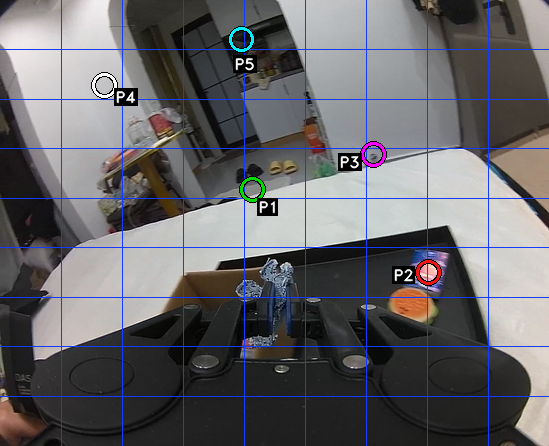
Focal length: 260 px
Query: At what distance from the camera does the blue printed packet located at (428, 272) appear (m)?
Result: Its depth is about 0.26 m.
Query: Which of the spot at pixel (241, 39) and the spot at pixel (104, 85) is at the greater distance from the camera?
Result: The spot at pixel (241, 39) is further away.
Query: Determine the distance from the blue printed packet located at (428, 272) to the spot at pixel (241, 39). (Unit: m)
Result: Somewhere around 2.86 m.
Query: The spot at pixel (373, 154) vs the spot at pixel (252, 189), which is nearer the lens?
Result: Closer: the spot at pixel (373, 154)
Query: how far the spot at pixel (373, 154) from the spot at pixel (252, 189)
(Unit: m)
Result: Around 0.84 m.
